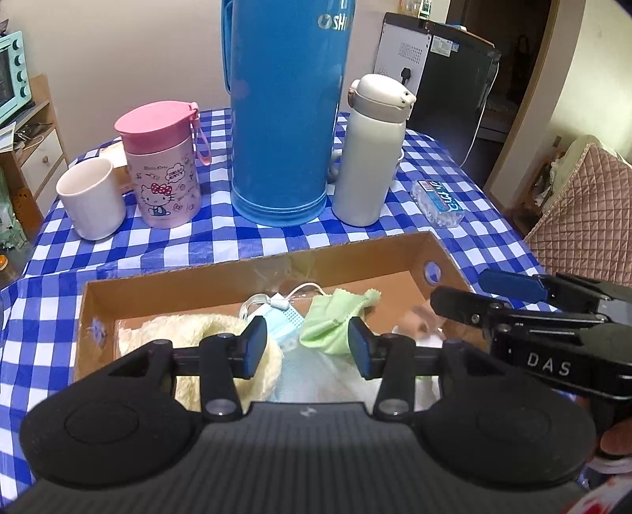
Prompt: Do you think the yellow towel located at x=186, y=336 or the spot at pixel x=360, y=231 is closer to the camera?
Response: The yellow towel located at x=186, y=336

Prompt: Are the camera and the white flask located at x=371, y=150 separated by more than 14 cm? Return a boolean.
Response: True

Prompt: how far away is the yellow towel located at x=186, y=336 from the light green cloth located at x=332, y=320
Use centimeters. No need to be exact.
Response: 11 cm

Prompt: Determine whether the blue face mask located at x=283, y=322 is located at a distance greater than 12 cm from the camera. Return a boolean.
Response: True

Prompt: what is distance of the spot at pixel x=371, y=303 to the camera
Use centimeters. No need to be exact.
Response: 26 cm

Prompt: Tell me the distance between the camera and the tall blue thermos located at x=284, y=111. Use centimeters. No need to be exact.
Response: 27 cm

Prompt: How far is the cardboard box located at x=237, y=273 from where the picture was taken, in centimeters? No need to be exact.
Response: 25 cm

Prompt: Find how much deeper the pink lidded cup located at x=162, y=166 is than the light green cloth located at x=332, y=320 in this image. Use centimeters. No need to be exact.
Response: 7 cm

